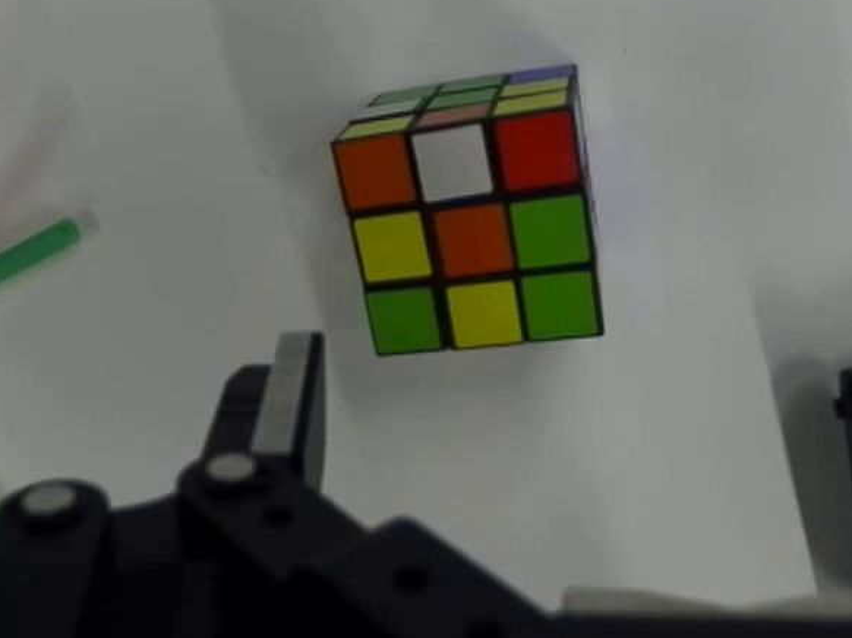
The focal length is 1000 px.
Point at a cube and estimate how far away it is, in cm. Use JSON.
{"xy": [460, 151], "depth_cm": 21.6}
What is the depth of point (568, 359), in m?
0.288
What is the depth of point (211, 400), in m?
0.318
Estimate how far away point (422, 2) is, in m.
0.260
